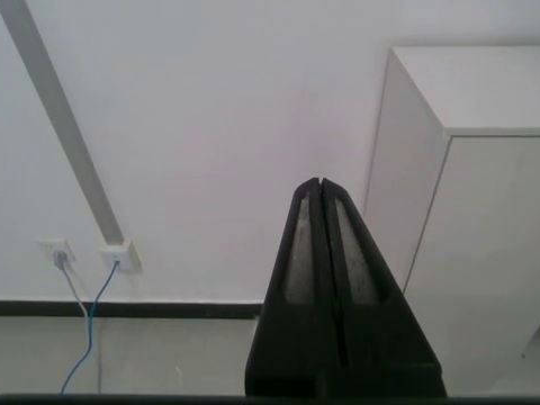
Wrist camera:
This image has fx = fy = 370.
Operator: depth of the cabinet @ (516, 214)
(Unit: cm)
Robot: Its depth is about 46.0 centimeters.
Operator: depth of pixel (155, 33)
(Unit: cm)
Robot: Its depth is about 64.1 centimeters.
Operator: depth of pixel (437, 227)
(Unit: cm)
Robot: Its depth is about 47.7 centimeters.
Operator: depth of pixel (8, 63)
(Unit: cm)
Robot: Its depth is about 68.7 centimeters.
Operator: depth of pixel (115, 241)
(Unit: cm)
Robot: Its depth is about 96.2 centimeters.
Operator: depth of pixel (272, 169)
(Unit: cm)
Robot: Its depth is about 80.6 centimeters.
